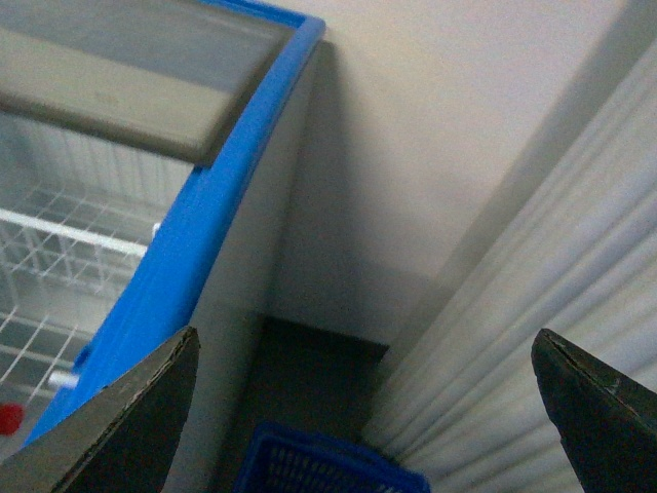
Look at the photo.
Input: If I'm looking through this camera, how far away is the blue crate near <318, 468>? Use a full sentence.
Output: The distance from the camera to the blue crate near <318, 468> is 70.2 cm.
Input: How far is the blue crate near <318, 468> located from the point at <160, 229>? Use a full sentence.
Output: The vector from the blue crate near <318, 468> to the point at <160, 229> has a length of 58.8 cm.
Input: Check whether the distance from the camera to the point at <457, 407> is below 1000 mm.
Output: yes
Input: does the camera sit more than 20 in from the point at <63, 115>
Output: no
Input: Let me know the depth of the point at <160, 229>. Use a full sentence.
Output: The point at <160, 229> appears at a camera distance of 27.2 cm.
